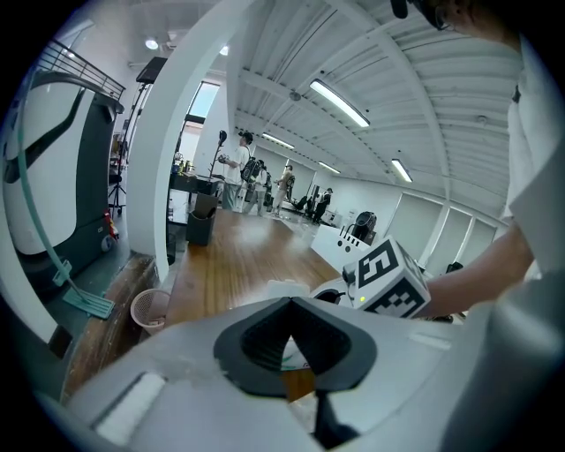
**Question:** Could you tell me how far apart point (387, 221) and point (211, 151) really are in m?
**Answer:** 6.9 metres.

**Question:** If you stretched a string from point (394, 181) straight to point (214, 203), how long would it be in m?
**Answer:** 5.0 metres.

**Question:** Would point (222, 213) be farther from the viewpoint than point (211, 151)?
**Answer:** Nope.

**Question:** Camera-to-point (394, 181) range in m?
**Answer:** 3.4 metres.

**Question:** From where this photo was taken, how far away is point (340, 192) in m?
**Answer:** 4.9 metres.

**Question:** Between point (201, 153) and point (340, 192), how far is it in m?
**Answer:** 5.7 metres.

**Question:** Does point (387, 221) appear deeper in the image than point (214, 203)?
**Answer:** Yep.

